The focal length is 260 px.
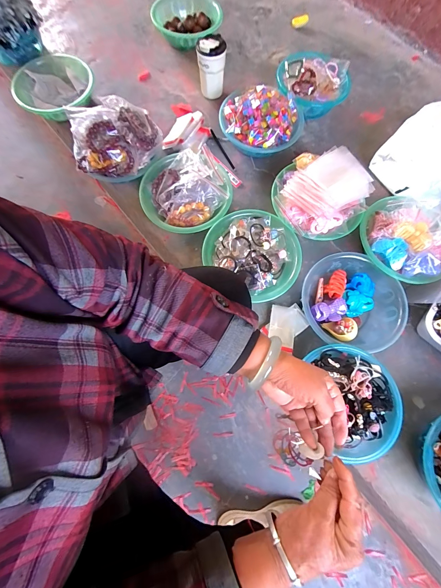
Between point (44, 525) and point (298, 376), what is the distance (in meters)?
0.267

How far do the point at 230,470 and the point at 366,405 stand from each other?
0.425 m

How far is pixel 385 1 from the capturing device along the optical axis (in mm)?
905

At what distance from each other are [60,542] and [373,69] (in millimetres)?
1377

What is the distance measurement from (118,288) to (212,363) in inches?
5.59

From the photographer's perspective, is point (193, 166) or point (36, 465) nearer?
point (36, 465)

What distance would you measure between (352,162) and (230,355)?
2.030 feet

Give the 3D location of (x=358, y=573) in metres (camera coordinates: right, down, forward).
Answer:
(0.356, 0.718, 0.658)

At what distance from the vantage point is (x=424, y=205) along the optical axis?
0.668 metres

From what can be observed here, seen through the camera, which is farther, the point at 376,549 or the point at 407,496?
the point at 376,549

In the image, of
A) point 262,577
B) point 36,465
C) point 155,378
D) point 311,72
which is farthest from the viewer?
point 311,72

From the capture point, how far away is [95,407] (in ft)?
0.852

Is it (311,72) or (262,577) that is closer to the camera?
(262,577)

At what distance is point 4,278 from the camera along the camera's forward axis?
7.37 inches

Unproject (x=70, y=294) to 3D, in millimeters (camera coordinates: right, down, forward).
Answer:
(-138, 0, 238)

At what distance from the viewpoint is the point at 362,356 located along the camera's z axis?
55.4 centimetres

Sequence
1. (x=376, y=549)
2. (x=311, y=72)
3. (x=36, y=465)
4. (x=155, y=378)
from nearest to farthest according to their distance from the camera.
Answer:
(x=36, y=465) < (x=155, y=378) < (x=376, y=549) < (x=311, y=72)

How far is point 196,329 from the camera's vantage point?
12.30 inches

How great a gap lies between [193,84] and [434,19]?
0.828 m

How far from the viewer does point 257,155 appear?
755 mm

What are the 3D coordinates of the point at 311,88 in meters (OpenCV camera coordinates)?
(0.265, -0.597, 0.759)

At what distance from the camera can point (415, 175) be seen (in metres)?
0.749

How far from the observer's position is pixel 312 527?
0.259m
